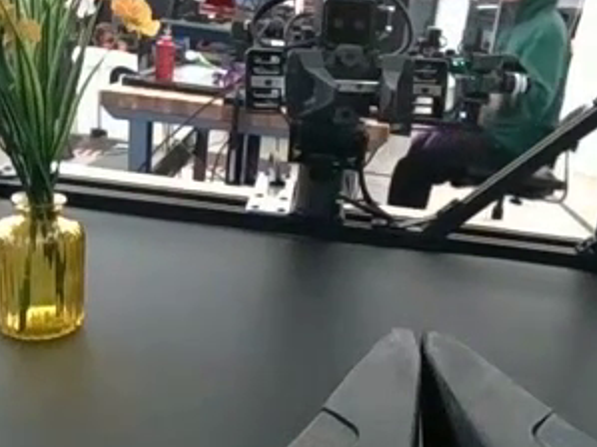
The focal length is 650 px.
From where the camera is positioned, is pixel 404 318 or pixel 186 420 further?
pixel 404 318

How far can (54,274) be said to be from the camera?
0.48 meters

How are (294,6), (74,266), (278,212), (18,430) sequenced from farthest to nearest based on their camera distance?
(278,212) > (294,6) > (74,266) > (18,430)

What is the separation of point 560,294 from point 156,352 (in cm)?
42.8

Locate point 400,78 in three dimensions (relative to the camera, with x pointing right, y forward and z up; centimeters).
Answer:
(8.9, 56.0, 12.5)

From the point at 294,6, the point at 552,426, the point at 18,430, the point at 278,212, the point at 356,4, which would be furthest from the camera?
the point at 278,212

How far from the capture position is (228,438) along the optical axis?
39.4 centimetres

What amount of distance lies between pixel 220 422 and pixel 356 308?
0.21 m

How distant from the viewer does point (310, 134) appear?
70.9cm

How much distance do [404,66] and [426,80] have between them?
3.1cm

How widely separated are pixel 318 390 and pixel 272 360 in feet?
0.17

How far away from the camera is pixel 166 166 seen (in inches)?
88.13

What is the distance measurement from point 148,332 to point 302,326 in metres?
0.12

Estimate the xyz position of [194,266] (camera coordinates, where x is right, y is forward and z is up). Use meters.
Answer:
(-0.100, 0.650, -0.043)

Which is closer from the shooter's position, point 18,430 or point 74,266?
point 18,430

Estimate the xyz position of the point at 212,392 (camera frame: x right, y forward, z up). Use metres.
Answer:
(-0.057, 0.442, -0.115)

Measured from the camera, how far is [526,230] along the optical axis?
0.81 metres

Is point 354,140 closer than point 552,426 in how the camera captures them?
No

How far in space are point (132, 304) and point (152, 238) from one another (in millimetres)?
159

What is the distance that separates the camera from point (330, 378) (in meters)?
0.47

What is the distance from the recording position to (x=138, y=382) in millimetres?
447

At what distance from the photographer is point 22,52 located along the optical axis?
0.40 meters

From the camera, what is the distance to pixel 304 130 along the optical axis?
2.325ft
